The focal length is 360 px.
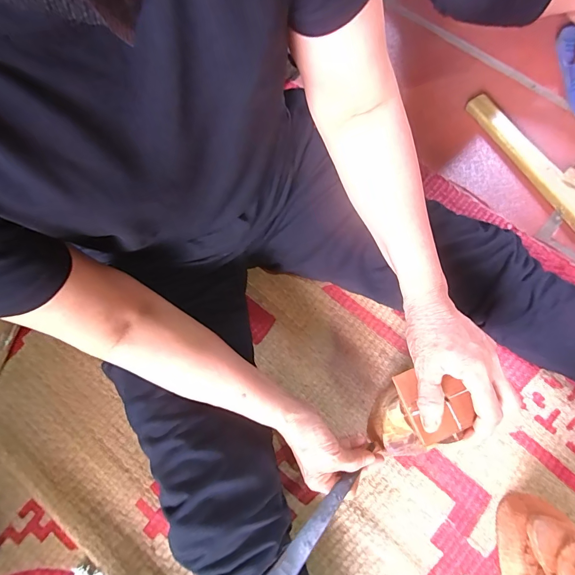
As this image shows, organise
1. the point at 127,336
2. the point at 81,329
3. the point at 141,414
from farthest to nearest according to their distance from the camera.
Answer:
1. the point at 141,414
2. the point at 127,336
3. the point at 81,329

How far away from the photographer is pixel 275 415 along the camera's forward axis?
390 mm

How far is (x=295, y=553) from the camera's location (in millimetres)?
337

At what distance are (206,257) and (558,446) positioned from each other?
0.505m

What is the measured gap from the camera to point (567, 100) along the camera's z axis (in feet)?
2.002

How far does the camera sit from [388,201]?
1.124 ft

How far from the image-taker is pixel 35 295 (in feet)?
0.827

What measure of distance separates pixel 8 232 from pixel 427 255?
315mm

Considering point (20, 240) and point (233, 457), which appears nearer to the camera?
point (20, 240)

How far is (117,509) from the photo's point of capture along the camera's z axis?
0.461m

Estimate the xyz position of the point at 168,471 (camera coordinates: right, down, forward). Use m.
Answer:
(-0.118, 0.186, 0.359)

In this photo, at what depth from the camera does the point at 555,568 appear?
0.341 metres

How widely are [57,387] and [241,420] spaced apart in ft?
1.001

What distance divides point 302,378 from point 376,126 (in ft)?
1.068

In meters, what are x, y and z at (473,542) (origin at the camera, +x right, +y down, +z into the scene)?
(0.231, 0.315, 0.403)

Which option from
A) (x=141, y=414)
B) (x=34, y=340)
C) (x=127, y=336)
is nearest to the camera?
(x=127, y=336)

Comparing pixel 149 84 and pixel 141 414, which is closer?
pixel 149 84

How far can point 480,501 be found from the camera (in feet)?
1.373

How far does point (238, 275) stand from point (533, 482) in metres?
0.471

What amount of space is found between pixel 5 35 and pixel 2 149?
0.150ft

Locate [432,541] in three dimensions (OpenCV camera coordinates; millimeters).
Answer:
(180, 316, 409)

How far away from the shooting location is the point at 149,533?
0.449m

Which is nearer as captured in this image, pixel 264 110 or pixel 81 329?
pixel 264 110
